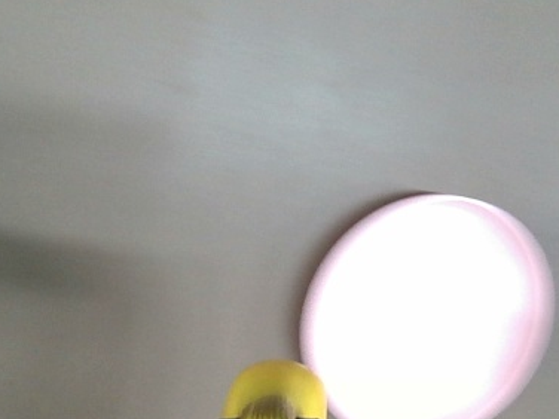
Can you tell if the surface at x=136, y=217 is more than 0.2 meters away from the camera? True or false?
True.
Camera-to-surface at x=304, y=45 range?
0.396 meters.
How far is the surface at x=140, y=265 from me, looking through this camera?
0.395 meters.
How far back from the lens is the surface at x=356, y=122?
0.412 meters.
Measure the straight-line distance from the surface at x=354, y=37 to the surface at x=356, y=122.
0.058 meters.
